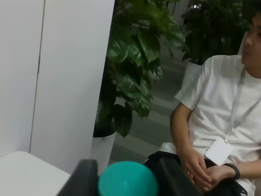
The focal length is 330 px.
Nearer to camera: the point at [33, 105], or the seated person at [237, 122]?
point at [33, 105]
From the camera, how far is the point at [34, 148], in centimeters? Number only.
87.5
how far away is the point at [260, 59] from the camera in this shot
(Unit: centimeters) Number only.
105.4
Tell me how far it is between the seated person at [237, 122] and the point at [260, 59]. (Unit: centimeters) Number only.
22.6
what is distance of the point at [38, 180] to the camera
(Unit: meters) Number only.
0.730
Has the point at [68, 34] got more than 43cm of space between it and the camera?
yes
